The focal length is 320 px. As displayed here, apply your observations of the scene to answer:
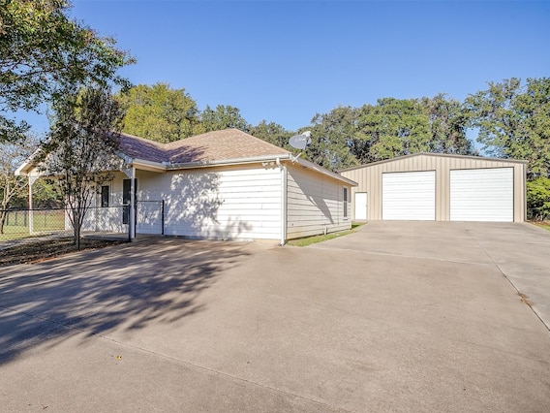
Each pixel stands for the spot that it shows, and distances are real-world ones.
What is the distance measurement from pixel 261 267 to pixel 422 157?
20.3 metres

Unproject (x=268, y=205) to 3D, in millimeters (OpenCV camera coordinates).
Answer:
(-211, -47, 10078)

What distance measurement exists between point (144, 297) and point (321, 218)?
9.70m

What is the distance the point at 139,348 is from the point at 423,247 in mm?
8716

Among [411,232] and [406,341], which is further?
[411,232]

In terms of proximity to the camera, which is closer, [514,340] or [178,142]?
[514,340]

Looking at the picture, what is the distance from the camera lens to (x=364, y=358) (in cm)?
284

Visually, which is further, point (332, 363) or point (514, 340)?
point (514, 340)

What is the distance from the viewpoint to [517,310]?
13.8ft

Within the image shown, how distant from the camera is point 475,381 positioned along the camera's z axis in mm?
2489

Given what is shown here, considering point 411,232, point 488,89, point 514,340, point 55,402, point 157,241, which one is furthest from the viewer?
point 488,89

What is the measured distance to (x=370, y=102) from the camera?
41.3 metres

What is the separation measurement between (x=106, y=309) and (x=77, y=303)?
21.7 inches

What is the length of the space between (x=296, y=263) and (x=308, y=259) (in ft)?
1.78

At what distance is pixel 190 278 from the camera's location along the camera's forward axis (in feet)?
18.2

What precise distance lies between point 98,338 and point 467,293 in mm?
5036

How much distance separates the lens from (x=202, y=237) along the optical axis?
436 inches

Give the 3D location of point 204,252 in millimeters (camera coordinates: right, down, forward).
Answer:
(-1851, 1207, 8211)

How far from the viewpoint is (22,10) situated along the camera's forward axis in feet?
18.1

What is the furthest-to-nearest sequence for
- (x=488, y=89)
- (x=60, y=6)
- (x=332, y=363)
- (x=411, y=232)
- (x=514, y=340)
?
1. (x=488, y=89)
2. (x=411, y=232)
3. (x=60, y=6)
4. (x=514, y=340)
5. (x=332, y=363)

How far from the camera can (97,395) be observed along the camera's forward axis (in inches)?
85.7

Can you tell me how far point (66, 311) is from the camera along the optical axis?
3920 mm

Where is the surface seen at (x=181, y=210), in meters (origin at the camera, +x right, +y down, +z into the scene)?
(-3.44, 0.16, 11.45)
